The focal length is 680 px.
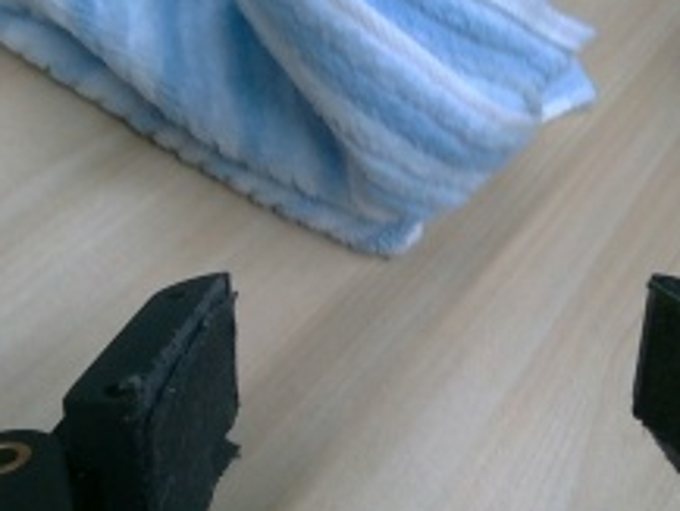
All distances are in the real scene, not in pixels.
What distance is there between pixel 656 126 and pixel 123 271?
20.5 cm

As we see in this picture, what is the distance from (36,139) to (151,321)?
0.350ft

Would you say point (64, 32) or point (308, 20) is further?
point (64, 32)

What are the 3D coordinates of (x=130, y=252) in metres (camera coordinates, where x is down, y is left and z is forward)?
(-0.001, 0.050, 0.166)

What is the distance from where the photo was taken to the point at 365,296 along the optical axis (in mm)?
181

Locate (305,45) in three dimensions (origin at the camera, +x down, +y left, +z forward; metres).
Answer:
(-0.041, 0.007, 0.135)

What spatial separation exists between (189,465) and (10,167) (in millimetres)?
114

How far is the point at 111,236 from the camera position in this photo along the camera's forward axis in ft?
0.546

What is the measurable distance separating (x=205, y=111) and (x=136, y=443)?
10.9 cm

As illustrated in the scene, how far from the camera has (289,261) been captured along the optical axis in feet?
0.586

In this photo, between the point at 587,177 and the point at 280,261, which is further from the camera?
the point at 587,177

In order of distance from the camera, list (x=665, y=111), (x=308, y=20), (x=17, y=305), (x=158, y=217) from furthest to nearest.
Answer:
(x=665, y=111) > (x=158, y=217) > (x=17, y=305) > (x=308, y=20)

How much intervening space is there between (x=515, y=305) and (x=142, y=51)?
0.120 metres

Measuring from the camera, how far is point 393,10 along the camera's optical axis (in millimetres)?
135

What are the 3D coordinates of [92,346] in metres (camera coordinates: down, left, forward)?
(0.020, 0.055, 0.152)

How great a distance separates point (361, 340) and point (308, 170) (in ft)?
0.148

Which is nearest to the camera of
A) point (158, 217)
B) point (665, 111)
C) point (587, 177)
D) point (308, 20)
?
point (308, 20)

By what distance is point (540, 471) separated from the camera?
174mm

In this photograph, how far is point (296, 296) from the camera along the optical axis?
0.573 feet

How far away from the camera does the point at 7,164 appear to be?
0.166 m

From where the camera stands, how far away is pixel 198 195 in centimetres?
17.9

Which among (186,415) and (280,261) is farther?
(280,261)

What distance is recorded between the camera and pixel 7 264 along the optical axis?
0.510 feet
